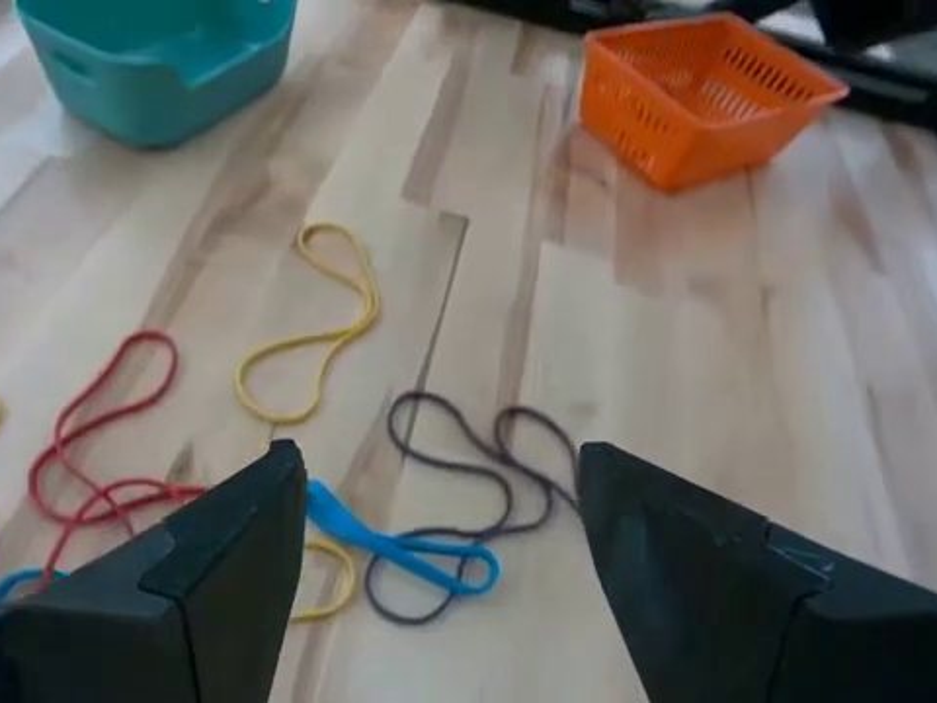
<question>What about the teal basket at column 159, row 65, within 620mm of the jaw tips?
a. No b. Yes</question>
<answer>b</answer>
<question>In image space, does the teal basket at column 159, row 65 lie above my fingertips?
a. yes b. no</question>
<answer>a</answer>
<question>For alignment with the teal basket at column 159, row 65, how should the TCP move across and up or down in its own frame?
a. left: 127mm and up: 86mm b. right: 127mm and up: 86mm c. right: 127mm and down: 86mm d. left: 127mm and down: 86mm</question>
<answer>a</answer>
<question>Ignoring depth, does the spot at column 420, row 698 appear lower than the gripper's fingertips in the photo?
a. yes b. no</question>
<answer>a</answer>
